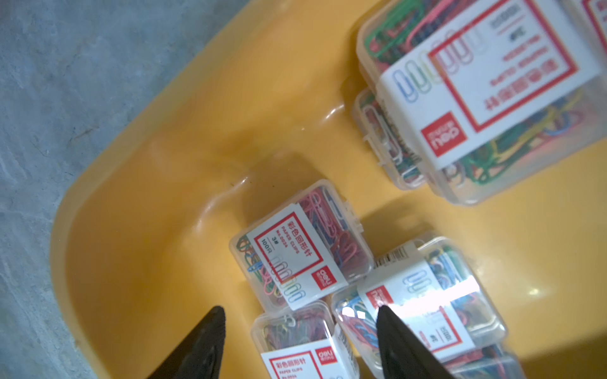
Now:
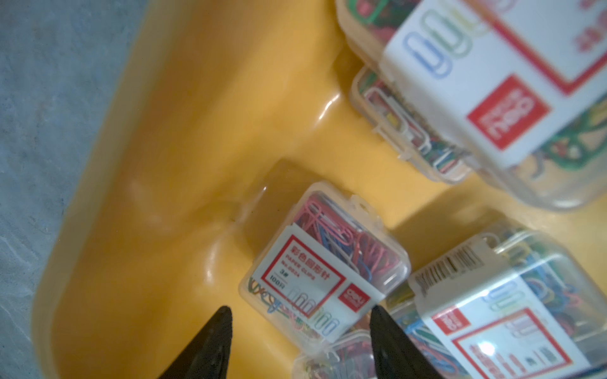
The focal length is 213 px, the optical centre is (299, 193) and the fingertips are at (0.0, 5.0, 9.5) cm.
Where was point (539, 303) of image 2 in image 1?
[441, 289]
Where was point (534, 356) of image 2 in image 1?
[436, 333]
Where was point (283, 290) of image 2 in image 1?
[269, 254]
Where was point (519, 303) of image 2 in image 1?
[427, 288]
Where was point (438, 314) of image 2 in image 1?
[370, 291]
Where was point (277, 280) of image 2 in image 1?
[267, 244]
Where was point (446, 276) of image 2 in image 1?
[382, 264]
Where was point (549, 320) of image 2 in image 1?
[449, 306]
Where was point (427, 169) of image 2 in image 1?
[396, 176]
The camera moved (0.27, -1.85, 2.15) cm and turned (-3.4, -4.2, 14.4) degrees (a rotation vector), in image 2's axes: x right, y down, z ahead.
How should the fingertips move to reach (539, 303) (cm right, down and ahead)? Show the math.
Same point in image 1: (441, 289)
Lens distortion: small
Without the rotation = (441, 289) rotated by (3.4, 4.2, -14.4) degrees = (480, 238)
Parallax in y = 238 − 303 = -65 px
Pixels from centre = 238 − 193 = 45 px
Depth = (focal length × move down − pixels from centre × move ahead) / parallax = (213 × (-1.85) − 45 × 2.15) / (-65) = (-394.05 − 96.75) / (-65) = -490.8 / (-65) = 7.6 cm
Right of the camera ≈ 8.7 cm
Down from the camera ≈ 3.6 cm
From the fingertips = (right, down, depth) − fingertips = (8.7, 3.6, 7.6) − (0.0, 5.0, 9.5) = (8.7, -1.4, -1.9) cm
Between the fingers? no
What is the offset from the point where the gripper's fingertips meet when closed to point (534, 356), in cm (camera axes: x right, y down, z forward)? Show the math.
Same point in image 1: (436, 333)
Lens distortion: small
Without the rotation = (436, 333) rotated by (3.4, 4.2, -14.4) degrees = (485, 282)
Parallax in y = 282 − 356 = -74 px
Pixels from centre = 282 − 193 = 89 px
Depth = (focal length × move down − pixels from centre × move ahead) / parallax = (213 × (-1.85) − 89 × 2.15) / (-74) = (-394.05 − 191.35) / (-74) = -585.4 / (-74) = 7.9 cm
Right of the camera ≈ 8.8 cm
Down from the camera ≈ 5.7 cm
From the fingertips = (right, down, depth) − fingertips = (8.8, 5.7, 7.9) − (0.0, 5.0, 9.5) = (8.8, 0.7, -1.6) cm
Between the fingers? no
